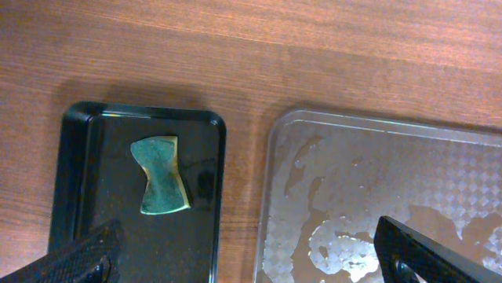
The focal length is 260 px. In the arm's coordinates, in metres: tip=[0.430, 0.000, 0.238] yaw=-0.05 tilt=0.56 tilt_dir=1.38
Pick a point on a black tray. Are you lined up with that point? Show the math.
Black tray: pixel (79, 197)
Going straight down, the gripper lands at: (233, 184)
Gap right in the picture: about -0.192 m
Gap up in the picture: about -0.018 m
Picture right, in the arm's axes = (cos(yaw), sin(yaw)) = (cos(-0.05), sin(-0.05)) = (0.999, -0.050)
Picture up, in the arm's axes = (-sin(yaw), cos(yaw)) = (0.050, 0.999)
Move = gap right * picture right + gap up * picture up = -0.192 * (0.999, -0.050) + (-0.018) * (0.050, 0.999) = (-0.193, -0.008) m
Goal = tip + move = (0.430, 0.000) + (-0.193, -0.008) = (0.237, -0.008) m
Distance to move = sqrt((-0.193)^2 + (-0.008)^2) = 0.193 m
Lined up (within 0.02 m)? 0.193 >= 0.02, so no
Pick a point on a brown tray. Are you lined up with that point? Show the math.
Brown tray: pixel (376, 181)
Going straight down, the gripper lands at: (233, 184)
Gap right in the picture: about 0.201 m
Gap up in the picture: about 0.006 m
Picture right, in the arm's axes = (cos(yaw), sin(yaw)) = (cos(-0.05), sin(-0.05)) = (0.999, -0.050)
Picture up, in the arm's axes = (-sin(yaw), cos(yaw)) = (0.050, 0.999)
Move = gap right * picture right + gap up * picture up = 0.201 * (0.999, -0.050) + 0.006 * (0.050, 0.999) = (0.201, -0.004) m
Goal = tip + move = (0.430, 0.000) + (0.201, -0.004) = (0.631, -0.004) m
Distance to move = sqrt(0.201^2 + (-0.004)^2) = 0.201 m
Lined up (within 0.02 m)? 0.201 >= 0.02, so no
